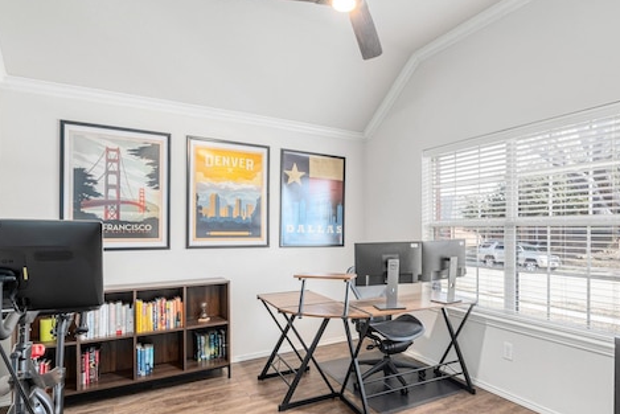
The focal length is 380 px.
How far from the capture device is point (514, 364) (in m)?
2.67

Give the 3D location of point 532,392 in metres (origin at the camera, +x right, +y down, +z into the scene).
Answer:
(1.64, 1.37, 2.54)

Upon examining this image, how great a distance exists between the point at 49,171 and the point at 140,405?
198 centimetres

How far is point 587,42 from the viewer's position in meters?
2.36

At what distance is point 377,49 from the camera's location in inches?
98.3

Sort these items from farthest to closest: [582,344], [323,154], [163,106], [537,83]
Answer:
1. [323,154]
2. [163,106]
3. [537,83]
4. [582,344]

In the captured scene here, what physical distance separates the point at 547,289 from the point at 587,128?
114 centimetres

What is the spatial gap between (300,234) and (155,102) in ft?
6.15

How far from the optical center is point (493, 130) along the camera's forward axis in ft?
9.71

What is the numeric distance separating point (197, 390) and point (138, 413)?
475 millimetres

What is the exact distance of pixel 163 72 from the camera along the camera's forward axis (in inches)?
136

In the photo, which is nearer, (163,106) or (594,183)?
(594,183)

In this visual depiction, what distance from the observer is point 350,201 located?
14.9 feet

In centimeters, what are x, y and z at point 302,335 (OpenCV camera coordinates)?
(-7, 143, 414)

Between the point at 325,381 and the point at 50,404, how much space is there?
1.89 meters

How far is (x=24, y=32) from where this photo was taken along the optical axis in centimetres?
300

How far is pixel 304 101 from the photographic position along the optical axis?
401 cm

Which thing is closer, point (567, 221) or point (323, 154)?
point (567, 221)

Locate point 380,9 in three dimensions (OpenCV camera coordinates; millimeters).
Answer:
(577, -1561, 3078)

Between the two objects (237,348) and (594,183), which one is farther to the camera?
(237,348)

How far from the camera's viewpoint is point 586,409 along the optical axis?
2.19 metres

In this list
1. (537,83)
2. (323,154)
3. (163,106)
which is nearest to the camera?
(537,83)

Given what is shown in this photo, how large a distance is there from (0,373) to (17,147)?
1716 millimetres
